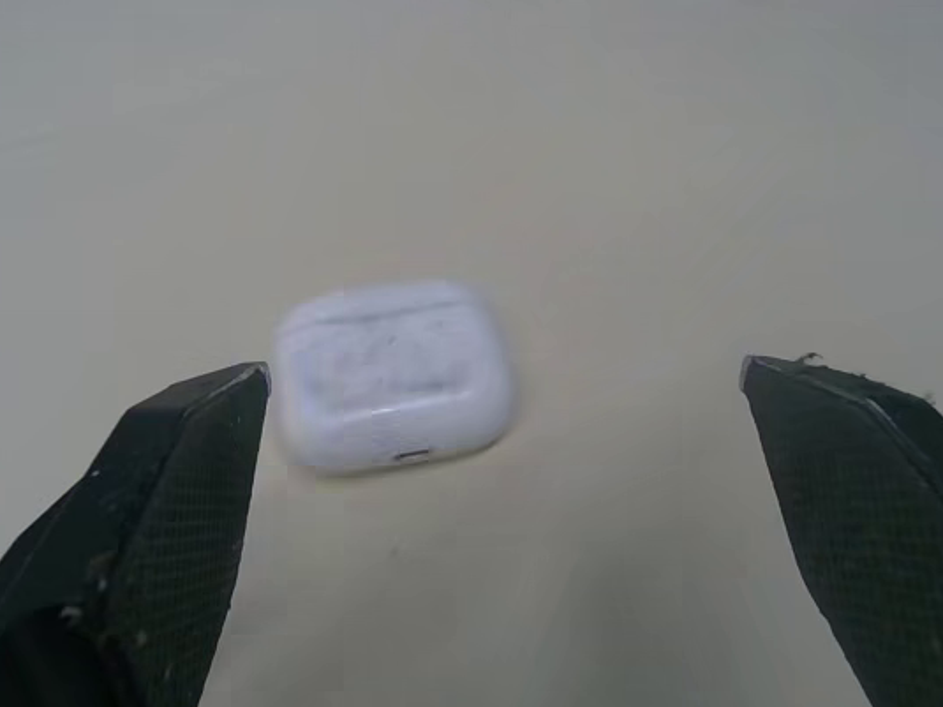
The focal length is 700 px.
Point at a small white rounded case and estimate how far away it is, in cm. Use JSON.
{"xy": [393, 374], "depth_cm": 14.6}
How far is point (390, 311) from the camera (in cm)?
15.7
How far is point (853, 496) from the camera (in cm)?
7.3
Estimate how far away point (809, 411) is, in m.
0.082
